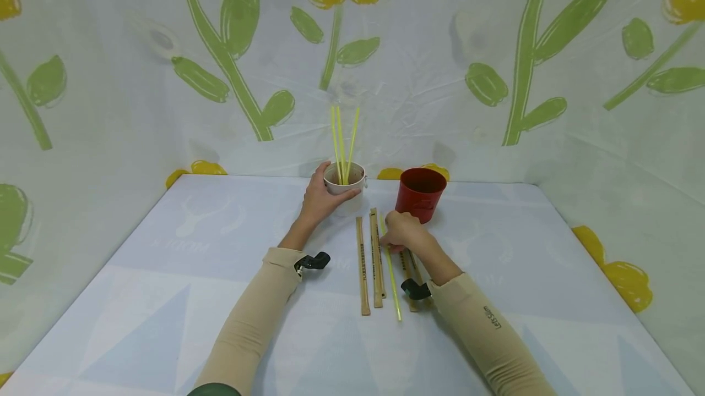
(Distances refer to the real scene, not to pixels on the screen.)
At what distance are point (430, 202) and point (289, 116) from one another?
15.36 inches

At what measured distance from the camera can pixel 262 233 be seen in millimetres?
582

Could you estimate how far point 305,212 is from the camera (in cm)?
50.5

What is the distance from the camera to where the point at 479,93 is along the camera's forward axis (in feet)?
1.85

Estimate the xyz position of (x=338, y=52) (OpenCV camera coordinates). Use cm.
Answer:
(-3.3, -32.3, 51.9)

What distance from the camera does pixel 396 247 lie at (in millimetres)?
547

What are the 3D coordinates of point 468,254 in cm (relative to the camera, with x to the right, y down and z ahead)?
(24.2, 13.6, 54.7)

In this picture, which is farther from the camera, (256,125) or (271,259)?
(256,125)

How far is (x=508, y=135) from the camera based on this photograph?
24.88 inches

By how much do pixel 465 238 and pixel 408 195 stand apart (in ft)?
0.57

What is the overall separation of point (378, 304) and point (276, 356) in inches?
7.32

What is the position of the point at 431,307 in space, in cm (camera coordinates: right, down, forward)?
(13.6, 21.9, 45.8)

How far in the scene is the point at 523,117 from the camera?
60.3cm

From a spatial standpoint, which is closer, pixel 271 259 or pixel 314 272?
pixel 271 259

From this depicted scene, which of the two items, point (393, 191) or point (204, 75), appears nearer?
point (204, 75)

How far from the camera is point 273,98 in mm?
579

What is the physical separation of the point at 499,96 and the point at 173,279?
786 mm

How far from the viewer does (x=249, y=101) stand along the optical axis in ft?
1.90

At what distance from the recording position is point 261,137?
0.64 meters

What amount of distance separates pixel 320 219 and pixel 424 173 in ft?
0.81

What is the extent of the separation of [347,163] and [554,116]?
48.5 cm

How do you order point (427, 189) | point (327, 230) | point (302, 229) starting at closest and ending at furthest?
point (302, 229), point (427, 189), point (327, 230)

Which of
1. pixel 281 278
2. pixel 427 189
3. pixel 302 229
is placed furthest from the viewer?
pixel 427 189
